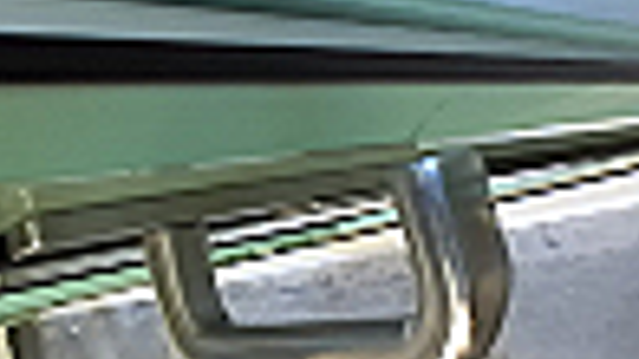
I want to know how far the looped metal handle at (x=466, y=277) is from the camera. 5.0 inches
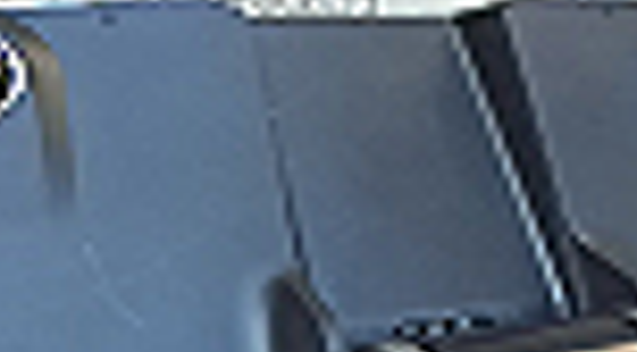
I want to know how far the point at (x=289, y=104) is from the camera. 21.9 inches
